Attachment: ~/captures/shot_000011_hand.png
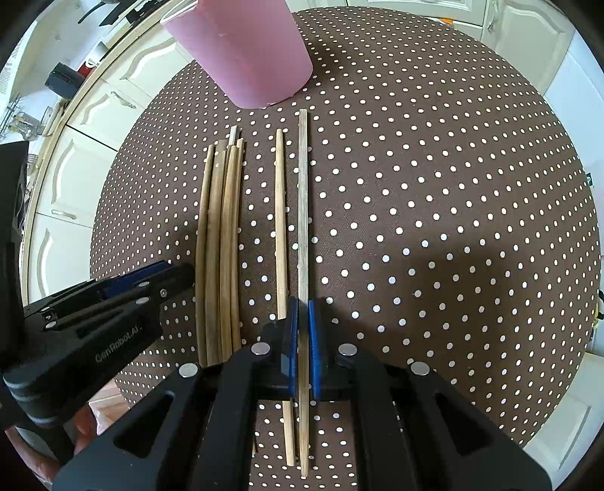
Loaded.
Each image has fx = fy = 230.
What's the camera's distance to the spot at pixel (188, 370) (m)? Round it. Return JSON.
{"value_m": 0.06}
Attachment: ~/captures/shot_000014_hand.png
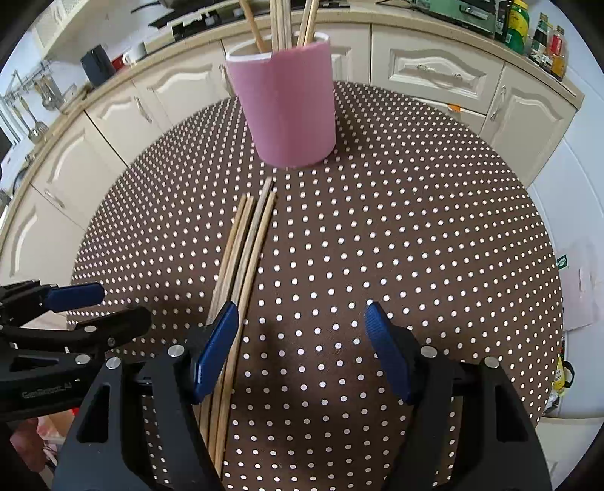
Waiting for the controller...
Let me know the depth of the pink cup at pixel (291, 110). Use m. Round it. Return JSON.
{"value_m": 0.15}
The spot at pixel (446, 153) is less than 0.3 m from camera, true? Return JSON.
{"value": true}
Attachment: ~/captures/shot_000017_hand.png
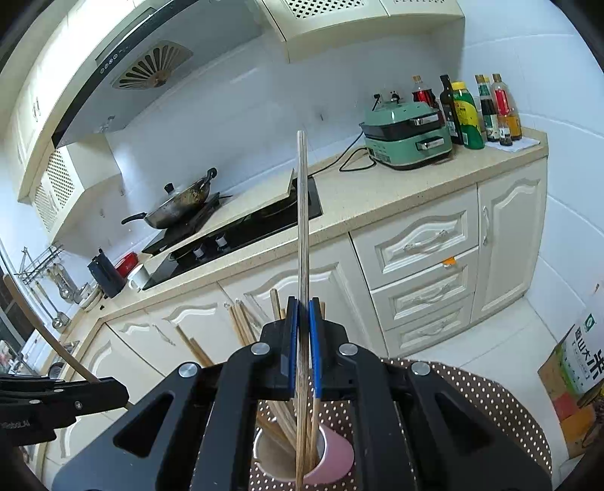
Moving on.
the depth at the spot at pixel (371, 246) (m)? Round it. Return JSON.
{"value_m": 0.58}
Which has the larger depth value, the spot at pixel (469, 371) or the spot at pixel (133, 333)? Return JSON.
{"value": "spot at pixel (133, 333)"}
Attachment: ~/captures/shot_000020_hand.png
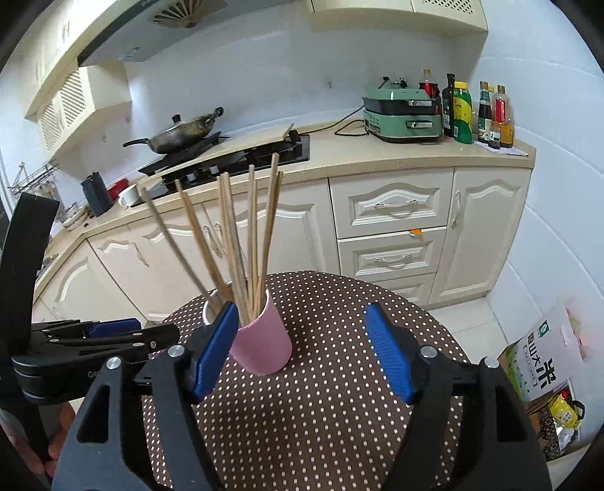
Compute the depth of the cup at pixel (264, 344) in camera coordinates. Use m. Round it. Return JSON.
{"value_m": 0.23}
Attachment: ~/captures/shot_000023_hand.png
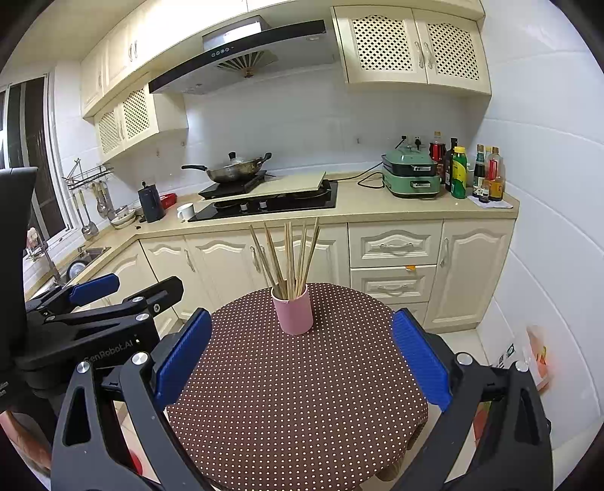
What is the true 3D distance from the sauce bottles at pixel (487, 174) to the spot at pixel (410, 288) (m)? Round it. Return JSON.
{"value_m": 0.66}
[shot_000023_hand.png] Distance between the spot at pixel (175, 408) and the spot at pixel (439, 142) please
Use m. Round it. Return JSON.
{"value_m": 1.47}
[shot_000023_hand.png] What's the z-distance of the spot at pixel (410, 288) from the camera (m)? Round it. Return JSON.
{"value_m": 0.98}
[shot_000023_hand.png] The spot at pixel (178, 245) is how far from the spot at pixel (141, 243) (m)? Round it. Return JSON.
{"value_m": 0.32}
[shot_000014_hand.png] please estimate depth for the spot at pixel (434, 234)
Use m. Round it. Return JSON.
{"value_m": 0.15}
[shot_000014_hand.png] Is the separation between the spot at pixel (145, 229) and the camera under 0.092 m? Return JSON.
{"value": false}
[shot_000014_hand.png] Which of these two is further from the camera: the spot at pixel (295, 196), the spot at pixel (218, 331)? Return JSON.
{"value": "spot at pixel (295, 196)"}
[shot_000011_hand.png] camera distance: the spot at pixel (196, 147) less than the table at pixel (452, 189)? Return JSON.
{"value": false}
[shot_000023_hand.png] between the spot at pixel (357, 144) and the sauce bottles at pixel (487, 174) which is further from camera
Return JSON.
{"value": "spot at pixel (357, 144)"}
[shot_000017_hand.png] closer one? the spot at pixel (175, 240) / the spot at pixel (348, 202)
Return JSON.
{"value": "spot at pixel (348, 202)"}
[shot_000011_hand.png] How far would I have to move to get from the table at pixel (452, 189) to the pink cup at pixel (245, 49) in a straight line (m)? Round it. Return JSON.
{"value_m": 0.15}
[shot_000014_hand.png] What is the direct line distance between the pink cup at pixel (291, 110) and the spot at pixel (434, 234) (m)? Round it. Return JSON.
{"value_m": 0.14}
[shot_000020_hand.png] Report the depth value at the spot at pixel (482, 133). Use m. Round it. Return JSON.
{"value_m": 0.60}
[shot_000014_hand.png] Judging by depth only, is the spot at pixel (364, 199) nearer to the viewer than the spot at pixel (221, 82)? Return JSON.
{"value": true}
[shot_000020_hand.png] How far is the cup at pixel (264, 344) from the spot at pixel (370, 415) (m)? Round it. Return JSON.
{"value_m": 0.15}
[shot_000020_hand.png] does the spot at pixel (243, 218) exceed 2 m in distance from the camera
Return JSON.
{"value": false}
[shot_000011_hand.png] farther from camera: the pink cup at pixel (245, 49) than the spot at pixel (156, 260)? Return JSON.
{"value": false}
